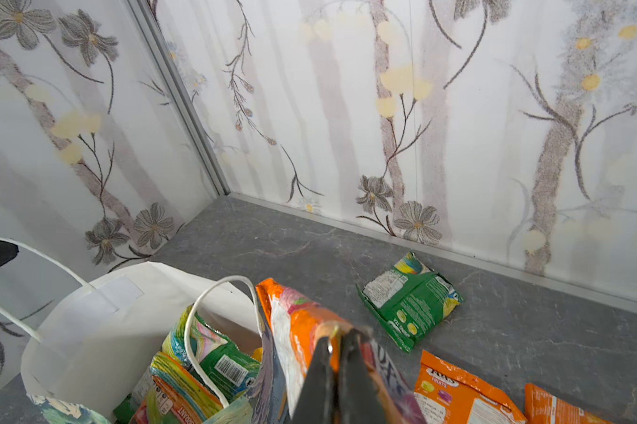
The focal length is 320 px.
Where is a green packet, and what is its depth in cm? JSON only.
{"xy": [410, 298], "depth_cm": 52.5}
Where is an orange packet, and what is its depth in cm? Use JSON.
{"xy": [476, 421], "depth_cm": 39.0}
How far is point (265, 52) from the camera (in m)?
0.63
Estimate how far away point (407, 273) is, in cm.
56.4
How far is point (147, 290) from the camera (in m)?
0.39
